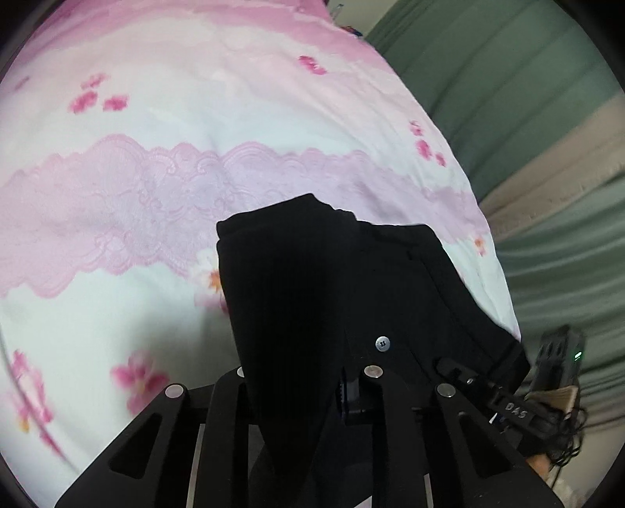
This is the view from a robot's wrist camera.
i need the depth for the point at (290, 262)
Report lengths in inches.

3.0 inches.

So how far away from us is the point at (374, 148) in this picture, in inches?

13.0 inches.

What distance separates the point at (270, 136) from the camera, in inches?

9.7 inches.

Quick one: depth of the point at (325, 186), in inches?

10.6 inches.

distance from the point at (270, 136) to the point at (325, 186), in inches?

3.5 inches.

